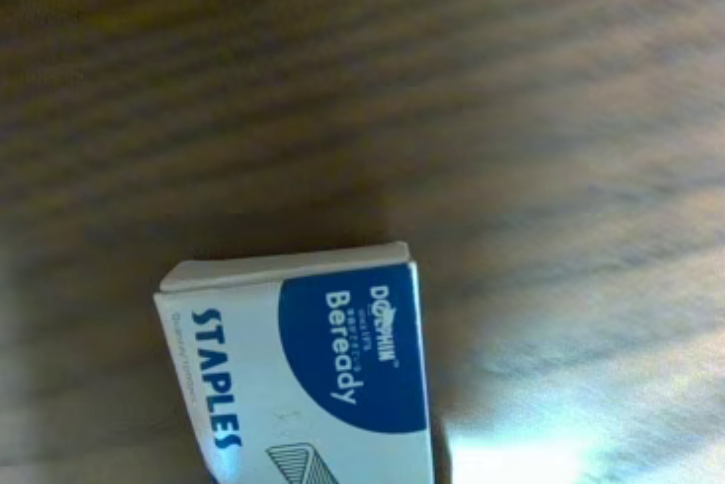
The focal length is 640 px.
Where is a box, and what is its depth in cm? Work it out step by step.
Position in the image: (293, 336)
Endpoints: (207, 466), (430, 446)
Size in pixels = √((430 - 207)² + (466 - 446)²) = 224 px
Real size ≈ 2.7 cm
Distance from the camera = focal length · real size / size in pixels = 640 · 2.7 / 224 = 7.7 cm
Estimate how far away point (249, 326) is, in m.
0.07
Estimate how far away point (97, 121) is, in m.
0.08
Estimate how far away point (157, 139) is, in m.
0.08
